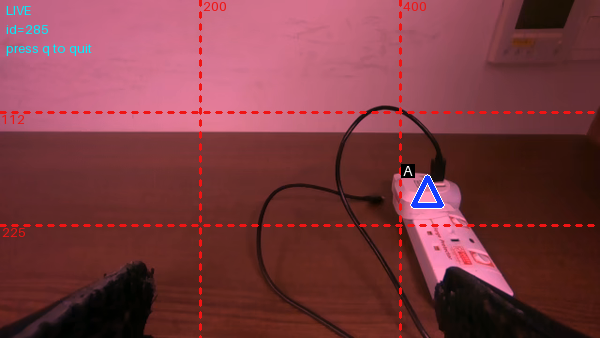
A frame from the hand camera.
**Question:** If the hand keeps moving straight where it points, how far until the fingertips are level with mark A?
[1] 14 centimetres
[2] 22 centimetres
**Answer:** [2]

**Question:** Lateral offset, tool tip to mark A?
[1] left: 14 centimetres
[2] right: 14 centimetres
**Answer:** [2]

